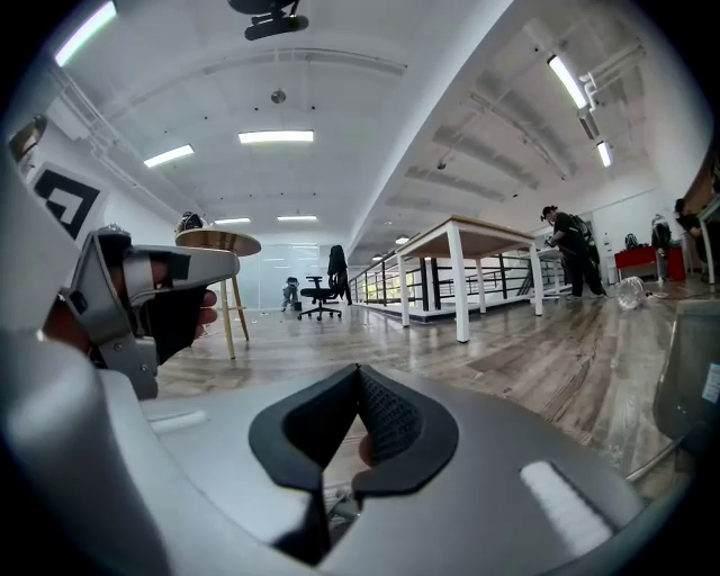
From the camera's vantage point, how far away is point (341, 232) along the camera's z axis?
58.425 ft

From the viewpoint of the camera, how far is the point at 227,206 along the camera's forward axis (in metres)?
13.612

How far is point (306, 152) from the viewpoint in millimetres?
9365

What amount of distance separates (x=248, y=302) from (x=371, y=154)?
16.893 metres

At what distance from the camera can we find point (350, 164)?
10805mm

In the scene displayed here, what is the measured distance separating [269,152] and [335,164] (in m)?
4.638

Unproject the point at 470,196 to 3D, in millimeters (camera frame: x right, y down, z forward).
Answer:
(10655, -8249, 13768)

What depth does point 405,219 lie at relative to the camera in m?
17.714

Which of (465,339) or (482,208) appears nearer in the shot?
(465,339)

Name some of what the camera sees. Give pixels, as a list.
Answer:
- long white table (461, 243)
- standing person (567, 258)

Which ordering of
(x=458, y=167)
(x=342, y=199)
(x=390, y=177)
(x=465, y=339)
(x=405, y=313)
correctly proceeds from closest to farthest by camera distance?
(x=465, y=339) < (x=405, y=313) < (x=390, y=177) < (x=458, y=167) < (x=342, y=199)

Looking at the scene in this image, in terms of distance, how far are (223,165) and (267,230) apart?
7948 mm

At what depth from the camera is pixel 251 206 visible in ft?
47.577

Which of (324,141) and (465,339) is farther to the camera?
(324,141)

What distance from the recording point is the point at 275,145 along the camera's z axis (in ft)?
27.414

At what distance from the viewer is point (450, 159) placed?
9359 millimetres

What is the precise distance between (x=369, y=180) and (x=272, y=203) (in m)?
10.257

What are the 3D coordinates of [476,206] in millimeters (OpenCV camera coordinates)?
(12412, -8060, 15318)
